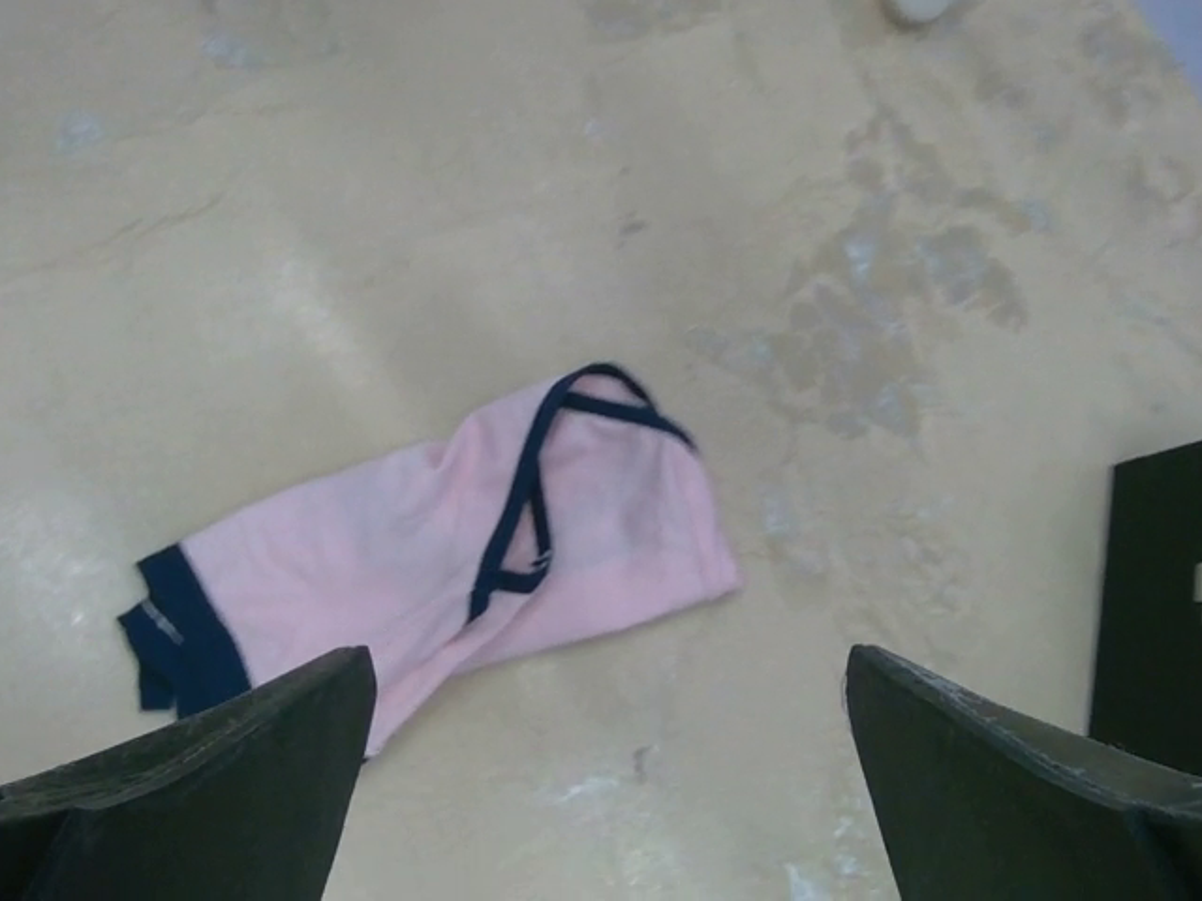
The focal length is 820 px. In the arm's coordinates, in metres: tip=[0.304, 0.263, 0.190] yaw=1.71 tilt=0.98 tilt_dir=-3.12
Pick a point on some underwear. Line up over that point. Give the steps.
Underwear: at (513, 539)
Going straight down, the gripper lands at: (526, 659)
Gap right in the picture ≈ -0.007 m
Gap up in the picture ≈ 0.044 m
Picture right, in the arm's axes = (cos(yaw), sin(yaw)) = (cos(1.71), sin(1.71)) = (-0.139, 0.990)
Picture up, in the arm's axes = (-sin(yaw), cos(yaw)) = (-0.990, -0.139)
Move = gap right * picture right + gap up * picture up = -0.007 * (-0.139, 0.990) + 0.044 * (-0.990, -0.139) = (-0.043, -0.013) m
New position = tip + move = (0.304, 0.263) + (-0.043, -0.013) = (0.261, 0.250) m
Distance to move = sqrt((-0.043)^2 + (-0.013)^2) = 0.045 m
Lined up before moving (within 0.02 m)? 0.045 >= 0.02, so no
